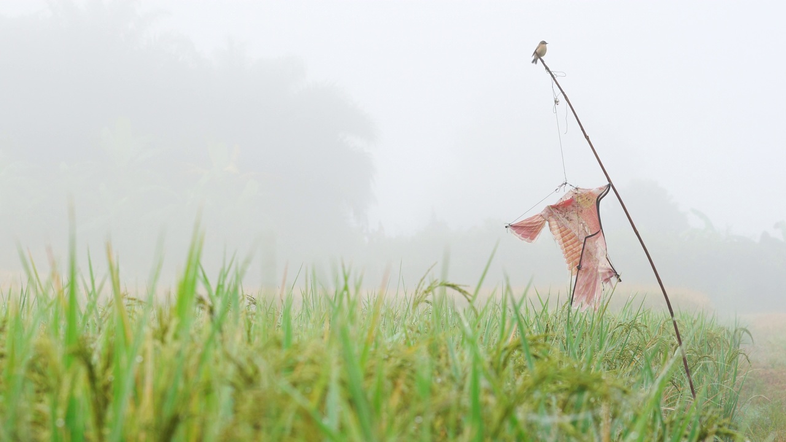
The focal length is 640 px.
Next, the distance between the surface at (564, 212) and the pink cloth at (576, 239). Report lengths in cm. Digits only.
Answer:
15.7
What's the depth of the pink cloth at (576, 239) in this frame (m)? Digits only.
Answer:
3.108
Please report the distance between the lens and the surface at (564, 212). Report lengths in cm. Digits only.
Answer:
306.3
